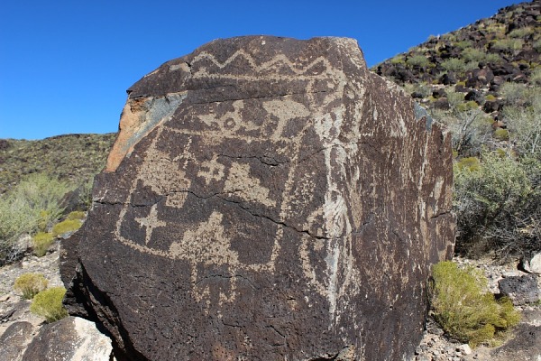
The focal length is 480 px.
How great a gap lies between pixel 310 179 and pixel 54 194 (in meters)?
12.6

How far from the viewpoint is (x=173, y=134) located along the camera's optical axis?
3.35 metres

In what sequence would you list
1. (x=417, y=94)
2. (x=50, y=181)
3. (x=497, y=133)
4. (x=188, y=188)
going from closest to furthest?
(x=188, y=188) < (x=497, y=133) < (x=50, y=181) < (x=417, y=94)

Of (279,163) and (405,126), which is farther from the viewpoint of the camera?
(405,126)

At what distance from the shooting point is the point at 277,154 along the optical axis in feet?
9.71

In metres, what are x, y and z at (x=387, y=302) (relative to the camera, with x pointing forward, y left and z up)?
(3.01, -0.73, -0.76)

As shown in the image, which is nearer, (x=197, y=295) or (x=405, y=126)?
(x=197, y=295)

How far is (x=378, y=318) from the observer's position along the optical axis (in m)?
2.89

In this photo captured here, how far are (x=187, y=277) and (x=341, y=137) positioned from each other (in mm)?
1250

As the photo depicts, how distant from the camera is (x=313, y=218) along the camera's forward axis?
106 inches

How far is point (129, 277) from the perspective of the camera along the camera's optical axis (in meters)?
2.98

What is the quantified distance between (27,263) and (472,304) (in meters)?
6.48

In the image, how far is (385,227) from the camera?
3.15 meters

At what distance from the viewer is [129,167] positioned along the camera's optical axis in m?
3.32

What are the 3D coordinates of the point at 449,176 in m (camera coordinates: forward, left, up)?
(4.69, -1.74, 0.04)

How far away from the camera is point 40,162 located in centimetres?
2306

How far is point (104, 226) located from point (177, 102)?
103 centimetres

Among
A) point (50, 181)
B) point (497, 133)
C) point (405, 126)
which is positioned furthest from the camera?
point (50, 181)

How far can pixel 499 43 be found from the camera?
77.4ft

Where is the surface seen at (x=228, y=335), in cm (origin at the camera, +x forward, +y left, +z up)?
(269, 23, -86)

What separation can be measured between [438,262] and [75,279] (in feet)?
9.86

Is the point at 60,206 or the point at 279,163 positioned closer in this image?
the point at 279,163

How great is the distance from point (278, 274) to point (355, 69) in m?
1.48
